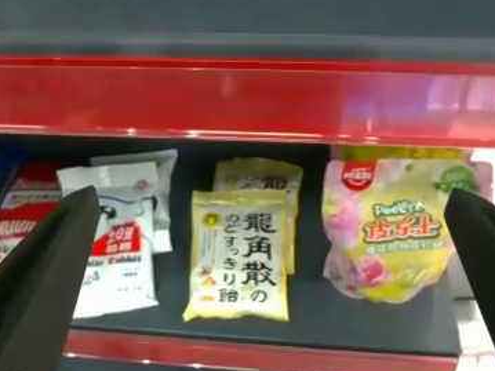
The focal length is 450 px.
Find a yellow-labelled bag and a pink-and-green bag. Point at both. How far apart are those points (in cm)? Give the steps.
Yellow-labelled bag: at (240, 257), depth ≈ 60.2 cm
Pink-and-green bag: at (390, 232), depth ≈ 49.6 cm
Offset in the image plane ≈ 16.8 cm
Depth offset = 60.2 − 49.6 = 10.6 cm
Distance = √(offset in the image plane² + depth offset²) = √(16.8² + 10.6²) = 19.9 cm
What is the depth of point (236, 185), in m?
0.658
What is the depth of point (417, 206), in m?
0.473
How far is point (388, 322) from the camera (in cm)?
57.6
